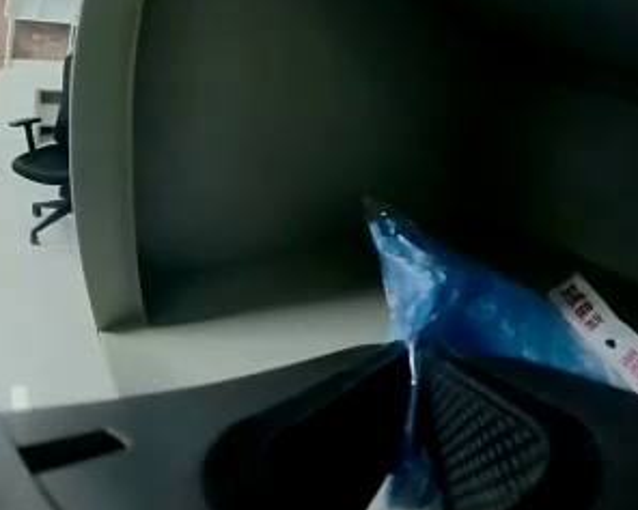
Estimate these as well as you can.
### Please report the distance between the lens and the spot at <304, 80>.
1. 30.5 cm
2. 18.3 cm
2.

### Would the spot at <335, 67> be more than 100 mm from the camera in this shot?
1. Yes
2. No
1.

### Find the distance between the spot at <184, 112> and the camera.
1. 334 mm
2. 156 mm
2.

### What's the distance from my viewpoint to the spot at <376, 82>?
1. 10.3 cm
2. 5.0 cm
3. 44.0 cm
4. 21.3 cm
4.

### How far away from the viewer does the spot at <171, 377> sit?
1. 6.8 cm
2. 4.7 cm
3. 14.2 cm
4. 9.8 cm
3.

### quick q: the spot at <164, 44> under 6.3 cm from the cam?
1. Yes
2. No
2.

